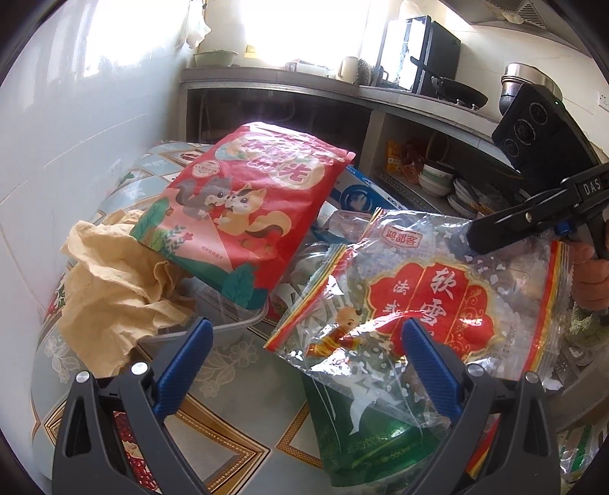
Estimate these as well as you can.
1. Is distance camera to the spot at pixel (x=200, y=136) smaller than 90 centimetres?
nope
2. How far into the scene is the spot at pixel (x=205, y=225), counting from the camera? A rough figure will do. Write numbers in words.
sixteen centimetres
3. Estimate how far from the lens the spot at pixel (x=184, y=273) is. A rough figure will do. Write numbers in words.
eighteen centimetres
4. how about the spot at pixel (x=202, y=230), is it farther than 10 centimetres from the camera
yep
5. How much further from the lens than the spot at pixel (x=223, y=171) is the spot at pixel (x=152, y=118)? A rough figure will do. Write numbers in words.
thirty-one centimetres
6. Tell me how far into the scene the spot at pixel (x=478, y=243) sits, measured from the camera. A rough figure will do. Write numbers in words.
thirteen centimetres
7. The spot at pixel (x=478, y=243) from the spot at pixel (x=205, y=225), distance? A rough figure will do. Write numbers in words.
twenty centimetres
